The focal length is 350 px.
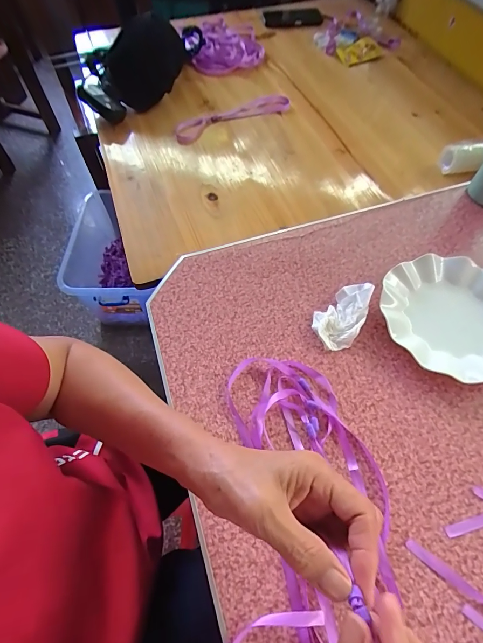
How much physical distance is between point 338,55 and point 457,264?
0.62 metres

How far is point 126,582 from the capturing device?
36.1cm

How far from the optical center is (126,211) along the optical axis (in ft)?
2.14

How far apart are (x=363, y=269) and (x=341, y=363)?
0.16 metres

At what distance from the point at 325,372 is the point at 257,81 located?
0.71 meters

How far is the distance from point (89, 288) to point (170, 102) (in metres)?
0.60

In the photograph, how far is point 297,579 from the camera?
0.33 metres

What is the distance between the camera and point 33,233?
1536 mm

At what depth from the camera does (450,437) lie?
389 mm

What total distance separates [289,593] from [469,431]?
0.26 metres

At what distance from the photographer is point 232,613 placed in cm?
31.5

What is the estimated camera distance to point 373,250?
1.701 ft

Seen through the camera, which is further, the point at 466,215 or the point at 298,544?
the point at 466,215

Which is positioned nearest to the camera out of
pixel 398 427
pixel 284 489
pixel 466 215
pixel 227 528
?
pixel 284 489

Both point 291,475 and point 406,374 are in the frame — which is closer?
point 291,475

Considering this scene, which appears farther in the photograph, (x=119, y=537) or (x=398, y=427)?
(x=398, y=427)

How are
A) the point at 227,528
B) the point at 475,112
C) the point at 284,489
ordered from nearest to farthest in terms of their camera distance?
the point at 284,489 → the point at 227,528 → the point at 475,112

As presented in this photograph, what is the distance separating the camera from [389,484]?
1.204 feet

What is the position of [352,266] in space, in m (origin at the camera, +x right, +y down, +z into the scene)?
(0.164, -0.081, 0.510)

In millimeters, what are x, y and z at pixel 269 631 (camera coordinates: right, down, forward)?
(25, 276, 309)

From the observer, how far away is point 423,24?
31.61 inches

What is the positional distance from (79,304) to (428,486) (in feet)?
4.30

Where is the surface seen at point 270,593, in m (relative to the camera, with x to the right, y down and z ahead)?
(0.027, 0.253, 0.323)
